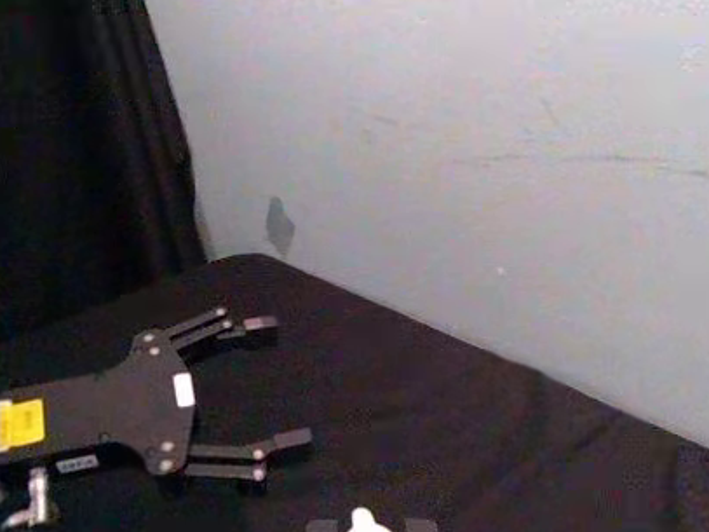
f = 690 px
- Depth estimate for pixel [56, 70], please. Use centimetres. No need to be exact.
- 87 cm.
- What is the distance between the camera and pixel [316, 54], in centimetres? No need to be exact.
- 63 cm.
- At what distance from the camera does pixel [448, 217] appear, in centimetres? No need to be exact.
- 57 cm.
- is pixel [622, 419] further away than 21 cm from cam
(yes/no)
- Yes.
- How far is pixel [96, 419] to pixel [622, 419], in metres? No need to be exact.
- 0.34 m.
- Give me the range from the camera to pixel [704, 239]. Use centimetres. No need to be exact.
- 40 cm.
